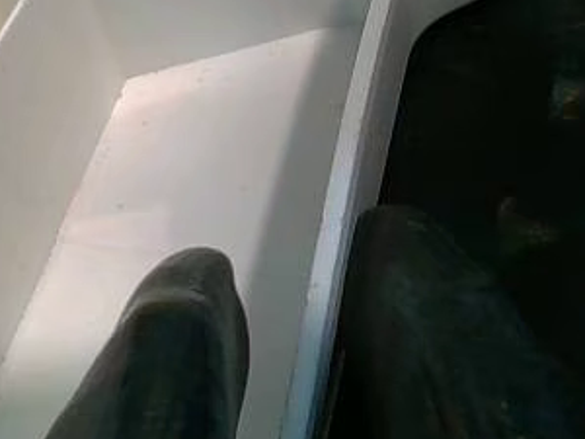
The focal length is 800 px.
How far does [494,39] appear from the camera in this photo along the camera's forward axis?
0.144 metres

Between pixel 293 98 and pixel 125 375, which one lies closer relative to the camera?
pixel 125 375

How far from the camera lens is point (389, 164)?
0.441 feet

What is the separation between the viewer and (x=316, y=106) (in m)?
0.135

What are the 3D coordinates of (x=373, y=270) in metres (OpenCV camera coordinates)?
(0.008, 0.005, 0.085)

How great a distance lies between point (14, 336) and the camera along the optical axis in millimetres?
135

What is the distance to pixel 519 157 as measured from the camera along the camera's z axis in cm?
12.9

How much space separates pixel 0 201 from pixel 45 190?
0.013 metres

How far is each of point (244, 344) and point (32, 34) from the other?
0.077 meters

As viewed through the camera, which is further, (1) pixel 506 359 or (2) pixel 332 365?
(2) pixel 332 365

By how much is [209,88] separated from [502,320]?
8.5 cm

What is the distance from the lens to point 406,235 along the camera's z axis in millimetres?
89

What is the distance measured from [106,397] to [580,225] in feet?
0.263

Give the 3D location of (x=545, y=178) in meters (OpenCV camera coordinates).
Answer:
(0.038, -0.006, 0.126)

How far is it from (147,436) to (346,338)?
3.3 centimetres

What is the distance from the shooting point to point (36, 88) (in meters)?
0.140

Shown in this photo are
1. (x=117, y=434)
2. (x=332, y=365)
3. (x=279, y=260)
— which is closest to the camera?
(x=117, y=434)

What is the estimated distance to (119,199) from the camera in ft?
0.443

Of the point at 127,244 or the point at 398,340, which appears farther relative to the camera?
the point at 127,244

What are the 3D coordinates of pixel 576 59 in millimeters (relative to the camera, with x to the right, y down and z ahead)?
(48, -27, 138)

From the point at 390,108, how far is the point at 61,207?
2.48 inches

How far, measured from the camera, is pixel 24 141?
0.451 ft

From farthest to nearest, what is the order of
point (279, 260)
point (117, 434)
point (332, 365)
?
1. point (279, 260)
2. point (332, 365)
3. point (117, 434)
